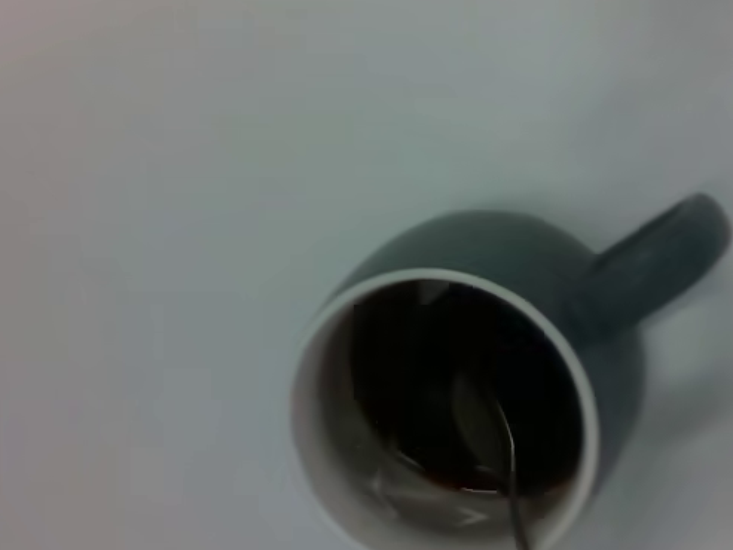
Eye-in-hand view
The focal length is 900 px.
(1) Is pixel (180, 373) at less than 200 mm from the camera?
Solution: no
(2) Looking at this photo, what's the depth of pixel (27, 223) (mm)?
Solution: 348 mm
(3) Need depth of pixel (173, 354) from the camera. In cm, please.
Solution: 33.7 cm
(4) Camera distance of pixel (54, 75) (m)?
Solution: 0.332 m
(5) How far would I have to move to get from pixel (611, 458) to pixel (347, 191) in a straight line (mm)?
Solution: 121 mm
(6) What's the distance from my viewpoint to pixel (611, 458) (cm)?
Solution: 29.0 cm
